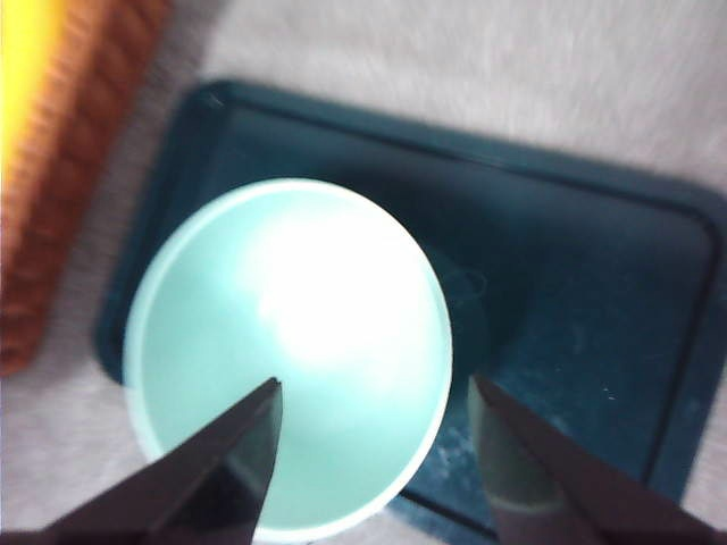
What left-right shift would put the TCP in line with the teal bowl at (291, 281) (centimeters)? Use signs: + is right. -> -3.8
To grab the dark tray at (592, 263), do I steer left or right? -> right
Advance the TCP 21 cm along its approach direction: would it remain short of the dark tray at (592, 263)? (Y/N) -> N.
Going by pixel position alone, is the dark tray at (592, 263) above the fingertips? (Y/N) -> Y.
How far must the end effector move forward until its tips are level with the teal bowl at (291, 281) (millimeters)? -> 110
